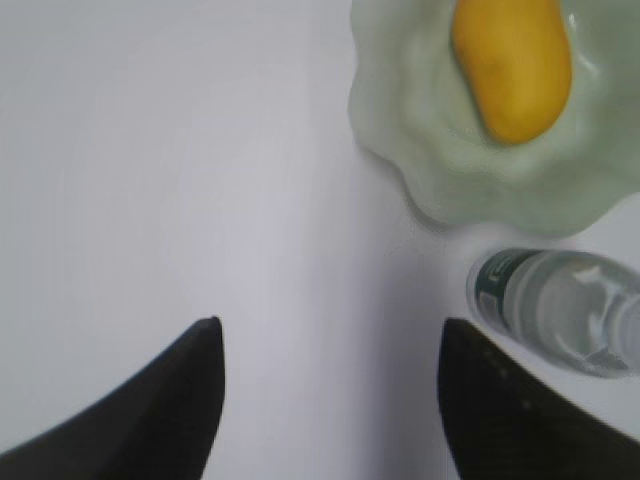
Prompt: What's the forward offset of the mango from the fingertips along the tool axis?
Response: 21 centimetres

Prompt: What's the forward offset of the bottle from the fingertips along the tool axis?
Response: 8 centimetres

Prompt: Please give the horizontal and the vertical move that line up the jaws with the mango.
Response: Right by 11 centimetres and up by 7 centimetres

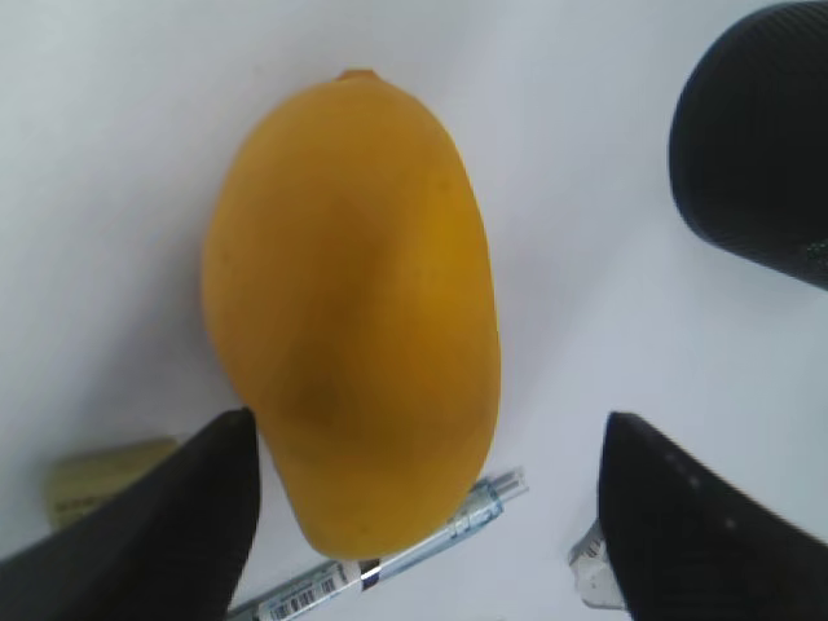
Prompt: Please give the horizontal and the vertical move that line up the jaws with the smooth yellow-orange mango.
Response: Left by 2 centimetres and up by 3 centimetres

